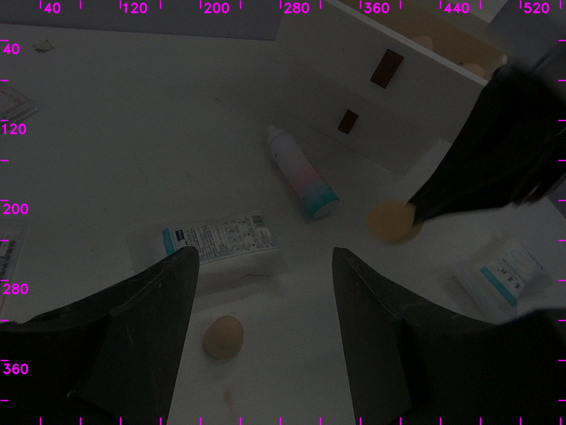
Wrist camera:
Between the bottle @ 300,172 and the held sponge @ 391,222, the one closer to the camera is the held sponge.
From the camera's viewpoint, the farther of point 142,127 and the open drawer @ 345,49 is point 142,127.
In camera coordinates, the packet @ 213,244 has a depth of 373mm.
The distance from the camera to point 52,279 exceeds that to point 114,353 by 276mm.
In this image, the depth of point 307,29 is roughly 384mm.
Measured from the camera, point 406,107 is 402mm away.
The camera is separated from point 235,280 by 408mm.
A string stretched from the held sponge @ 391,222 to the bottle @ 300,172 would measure 206mm.
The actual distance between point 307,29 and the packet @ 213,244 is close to 259mm.
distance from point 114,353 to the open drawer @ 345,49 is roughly 390mm
